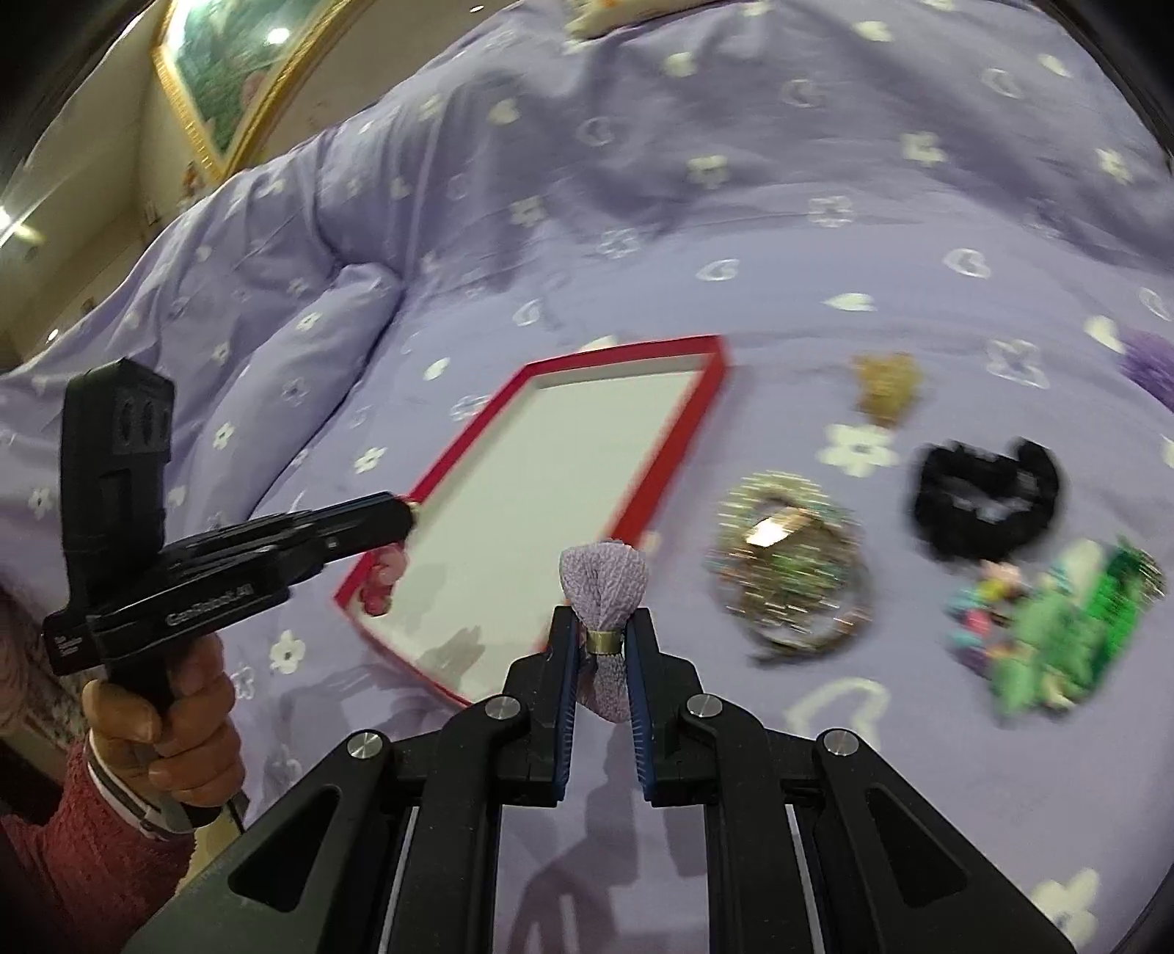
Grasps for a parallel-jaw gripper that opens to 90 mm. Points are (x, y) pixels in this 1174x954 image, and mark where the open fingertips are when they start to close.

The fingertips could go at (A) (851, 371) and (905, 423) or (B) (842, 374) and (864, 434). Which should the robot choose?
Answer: A

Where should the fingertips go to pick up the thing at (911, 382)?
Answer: [[839, 386], [933, 395]]

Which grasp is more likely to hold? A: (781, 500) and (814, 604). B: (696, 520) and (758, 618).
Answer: A

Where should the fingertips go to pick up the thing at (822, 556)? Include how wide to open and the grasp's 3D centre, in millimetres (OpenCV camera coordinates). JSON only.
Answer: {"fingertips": [[780, 499], [814, 606]], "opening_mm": 65, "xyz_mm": [90, 20, 190]}

